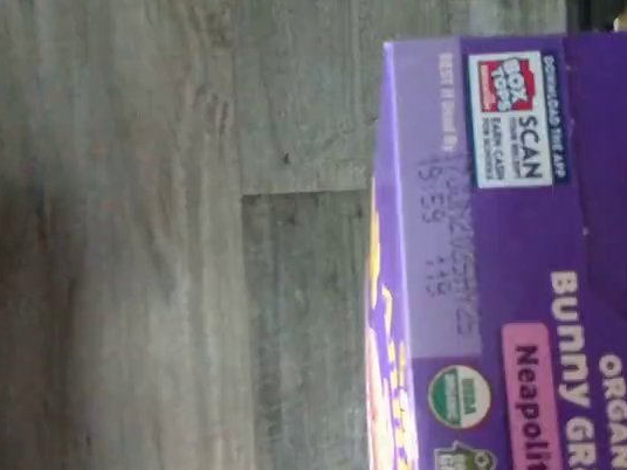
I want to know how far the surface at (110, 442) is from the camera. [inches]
Roughly 18.9 in.

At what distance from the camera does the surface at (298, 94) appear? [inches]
Roughly 18.9 in.

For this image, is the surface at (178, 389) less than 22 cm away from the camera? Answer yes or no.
No.

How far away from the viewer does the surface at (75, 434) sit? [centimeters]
Roughly 48.1 cm.

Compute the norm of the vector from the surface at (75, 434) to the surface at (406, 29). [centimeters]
Roughly 35.2 cm.

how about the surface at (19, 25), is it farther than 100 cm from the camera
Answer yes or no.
No.

